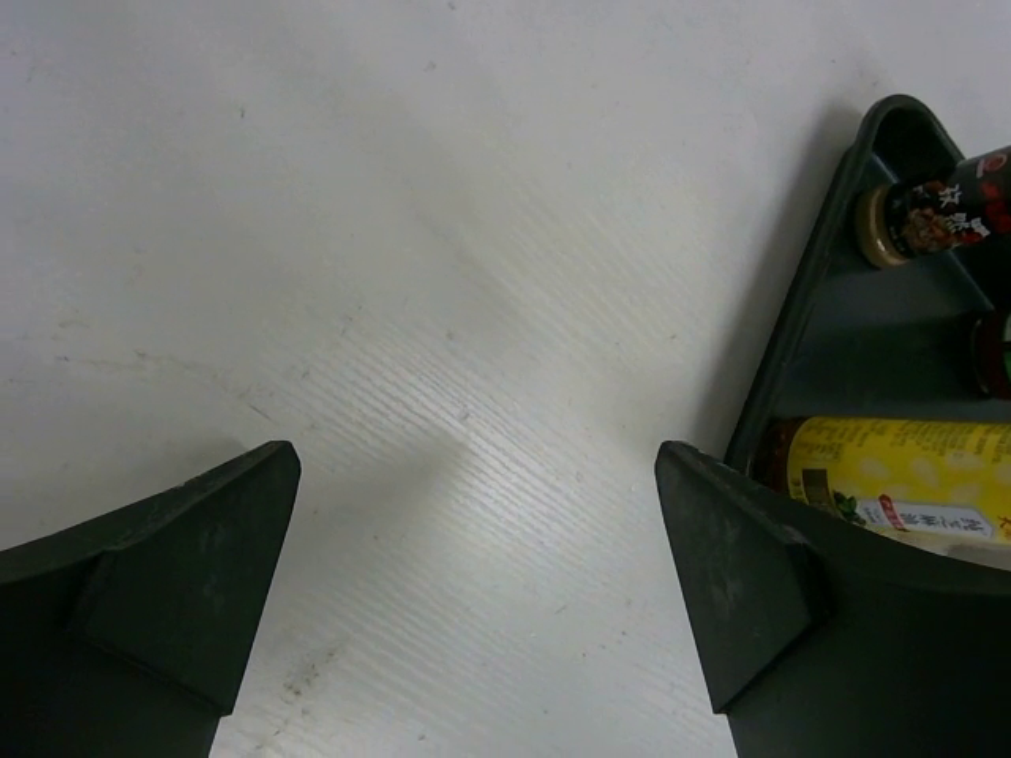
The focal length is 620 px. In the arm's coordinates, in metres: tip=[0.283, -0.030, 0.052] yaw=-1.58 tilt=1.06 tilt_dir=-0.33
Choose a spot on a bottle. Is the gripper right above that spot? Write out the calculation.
Bottle: pixel (950, 209)
Going straight down, the gripper lands at: (408, 454)
Gap right in the image ≈ 0.227 m
Gap up in the image ≈ 0.103 m
Image right, in the arm's axes = (cos(yaw), sin(yaw)) = (cos(-1.58), sin(-1.58)) = (-0.009, -1.000)
Image up, in the arm's axes = (-sin(yaw), cos(yaw)) = (1.000, -0.009)
Move = gap right * image right + gap up * image up = 0.227 * (-0.009, -1.000) + 0.103 * (1.000, -0.009) = (0.101, -0.228) m
Target = tip + move = (0.283, -0.030) + (0.101, -0.228) = (0.384, -0.258) m
Length of the move = sqrt(0.101^2 + (-0.228)^2) = 0.249 m
Lined up (within 0.02 m)? 0.249 >= 0.02, so no
